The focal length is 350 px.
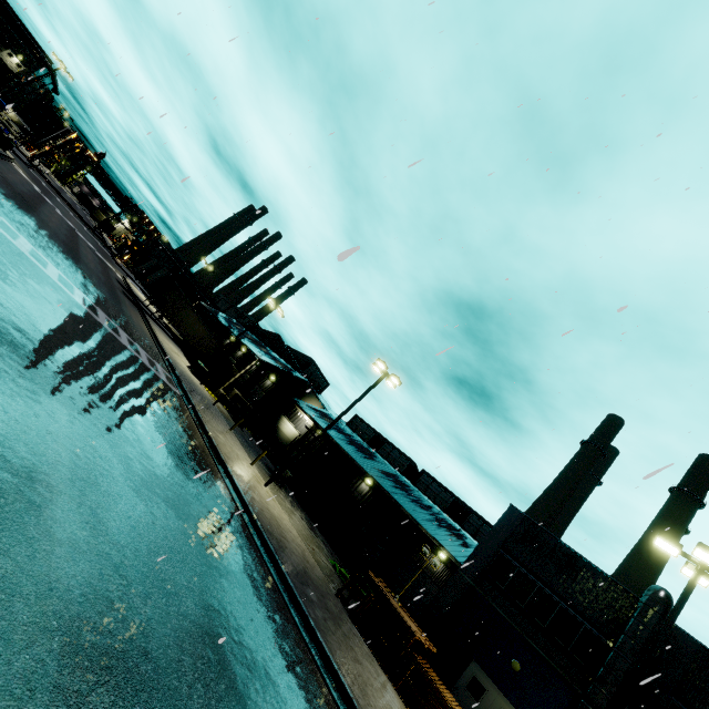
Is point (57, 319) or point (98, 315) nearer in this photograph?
point (57, 319)

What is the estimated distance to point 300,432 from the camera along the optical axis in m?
42.2

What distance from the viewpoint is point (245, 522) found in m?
12.7

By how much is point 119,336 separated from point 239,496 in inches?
422

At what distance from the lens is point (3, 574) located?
389cm

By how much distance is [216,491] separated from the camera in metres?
12.7

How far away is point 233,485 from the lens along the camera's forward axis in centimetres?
1466

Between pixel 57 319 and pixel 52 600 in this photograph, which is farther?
pixel 57 319

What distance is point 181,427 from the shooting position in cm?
1517

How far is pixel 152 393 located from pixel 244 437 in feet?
52.5

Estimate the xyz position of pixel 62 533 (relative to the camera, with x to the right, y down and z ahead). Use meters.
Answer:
(-4.16, 2.55, 5.05)

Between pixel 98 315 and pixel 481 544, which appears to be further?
pixel 481 544

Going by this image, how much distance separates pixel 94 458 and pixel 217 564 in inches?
147

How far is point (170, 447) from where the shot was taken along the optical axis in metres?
11.9

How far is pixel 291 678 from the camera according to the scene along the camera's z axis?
24.5 ft

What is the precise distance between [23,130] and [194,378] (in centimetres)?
9341

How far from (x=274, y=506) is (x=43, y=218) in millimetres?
27098

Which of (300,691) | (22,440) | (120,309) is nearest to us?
(22,440)

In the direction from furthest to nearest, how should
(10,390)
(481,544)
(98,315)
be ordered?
(481,544)
(98,315)
(10,390)

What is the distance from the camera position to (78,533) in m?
5.31

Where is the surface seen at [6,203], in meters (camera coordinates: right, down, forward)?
(-18.40, -7.98, 18.72)

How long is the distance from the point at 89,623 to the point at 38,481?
2.34 m

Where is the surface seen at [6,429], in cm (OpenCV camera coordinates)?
(-556, 119, 566)
